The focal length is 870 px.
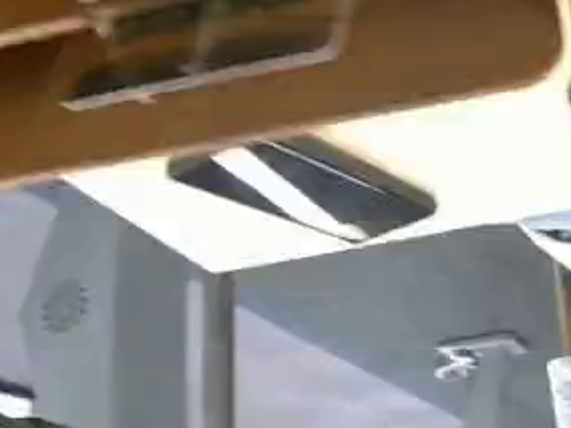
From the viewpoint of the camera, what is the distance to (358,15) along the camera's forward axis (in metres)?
0.20

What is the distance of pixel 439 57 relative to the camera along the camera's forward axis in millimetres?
191

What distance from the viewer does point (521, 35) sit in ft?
0.61

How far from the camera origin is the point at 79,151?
0.21 metres

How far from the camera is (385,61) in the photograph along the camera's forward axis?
0.642 feet

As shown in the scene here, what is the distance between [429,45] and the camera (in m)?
0.19

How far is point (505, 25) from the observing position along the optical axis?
0.617ft
